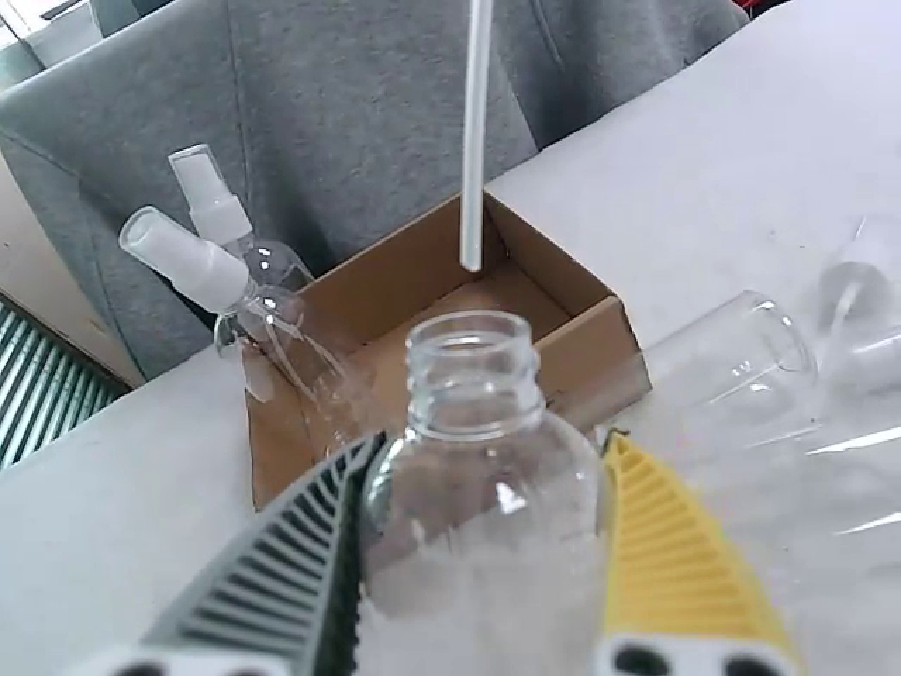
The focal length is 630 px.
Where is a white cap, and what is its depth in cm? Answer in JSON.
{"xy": [199, 268], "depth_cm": 23.4}
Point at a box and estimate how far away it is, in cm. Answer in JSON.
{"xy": [408, 280], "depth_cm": 36.4}
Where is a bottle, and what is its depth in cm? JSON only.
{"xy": [486, 489], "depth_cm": 10.0}
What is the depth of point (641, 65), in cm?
46.0
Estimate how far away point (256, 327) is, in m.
0.261
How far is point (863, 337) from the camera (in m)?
0.238
